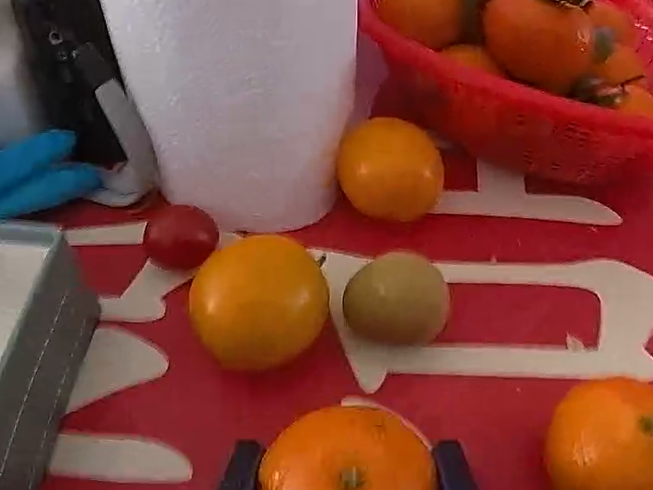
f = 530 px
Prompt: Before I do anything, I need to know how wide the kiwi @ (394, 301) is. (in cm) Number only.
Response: 2.8

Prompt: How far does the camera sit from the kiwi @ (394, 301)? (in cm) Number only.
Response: 13.4

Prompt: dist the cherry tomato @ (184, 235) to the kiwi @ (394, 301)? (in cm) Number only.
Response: 6.8

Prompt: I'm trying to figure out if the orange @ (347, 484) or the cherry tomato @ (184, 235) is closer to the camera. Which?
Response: orange

